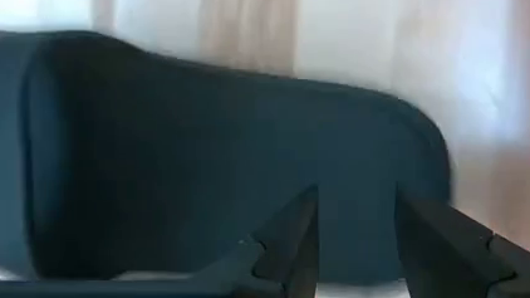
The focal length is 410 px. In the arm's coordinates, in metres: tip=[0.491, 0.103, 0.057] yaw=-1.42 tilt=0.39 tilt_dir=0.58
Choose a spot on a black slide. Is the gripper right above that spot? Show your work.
Black slide: pixel (112, 155)
Where the gripper would land: (367, 179)
Gap right in the picture ~ -0.092 m
Gap up in the picture ~ 0.008 m
Picture right, in the arm's axes = (cos(yaw), sin(yaw)) = (cos(-1.42), sin(-1.42)) = (0.150, -0.989)
Picture up, in the arm's axes = (-sin(yaw), cos(yaw)) = (0.989, 0.150)
Move = gap right * picture right + gap up * picture up = -0.092 * (0.150, -0.989) + 0.008 * (0.989, 0.150) = (-0.006, 0.092) m
Goal = tip + move = (0.491, 0.103) + (-0.006, 0.092) = (0.485, 0.195) m
Length of the move = sqrt((-0.006)**2 + 0.092**2) = 0.092 m
Lined up (within 0.02 m)? 0.092 >= 0.02, so no
